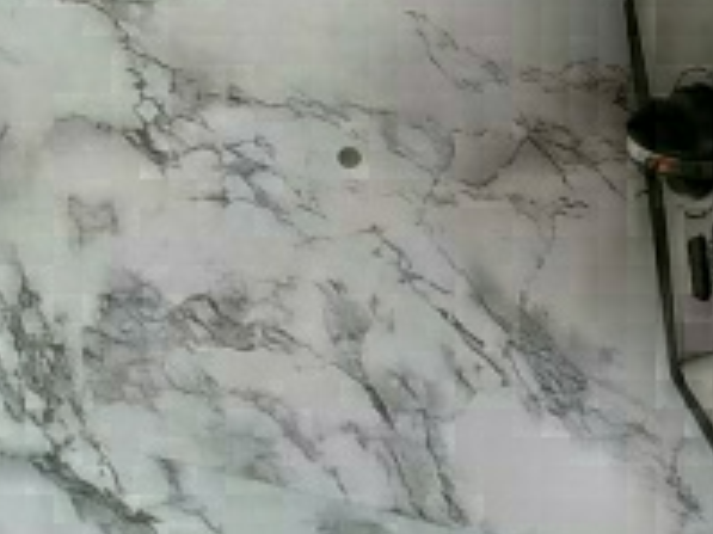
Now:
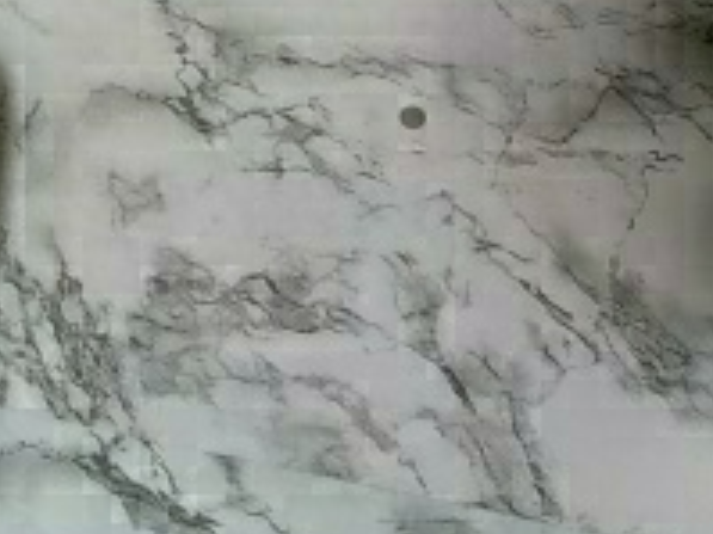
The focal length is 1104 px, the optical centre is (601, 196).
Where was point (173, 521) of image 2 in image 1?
[117, 517]
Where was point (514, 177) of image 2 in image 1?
[437, 216]
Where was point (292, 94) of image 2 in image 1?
[240, 131]
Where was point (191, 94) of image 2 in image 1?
[147, 127]
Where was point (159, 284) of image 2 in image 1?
[111, 301]
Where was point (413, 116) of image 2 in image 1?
[350, 156]
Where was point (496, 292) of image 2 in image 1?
[417, 319]
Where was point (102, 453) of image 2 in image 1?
[53, 453]
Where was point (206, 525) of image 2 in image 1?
[147, 521]
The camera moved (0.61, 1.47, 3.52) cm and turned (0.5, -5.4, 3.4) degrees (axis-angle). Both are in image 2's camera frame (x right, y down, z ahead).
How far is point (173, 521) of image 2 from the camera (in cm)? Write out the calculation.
In image 1: (117, 517)
Lens distortion: small
Without the rotation = (117, 517) rotated by (-0.5, 5.4, -3.4) degrees = (255, 540)
Shift in x = 255 - 173 = 82 px
Pixels from centre = 255 - 601 = -346 px
Depth = (focal length · move right - pixels from centre · move ahead) / shift = (1104 · 0.61 - (-346) · 3.52) / 82 = (673.44 - (-1217.92)) / 82 = 1891.36 / 82 = 23.1 cm
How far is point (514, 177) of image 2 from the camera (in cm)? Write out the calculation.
In image 1: (437, 216)
Lens distortion: small
Without the rotation = (437, 216) rotated by (-0.5, 5.4, -3.4) degrees = (544, 232)
Shift in y = 232 - 177 = 55 px
Pixels from centre = 232 - 196 = 36 px
Depth = (focal length · move down - pixels from centre · move ahead) / shift = (1104 · 1.47 - 36 · 3.52) / 55 = (1622.88 - 126.72) / 55 = 1496.16 / 55 = 27.2 cm
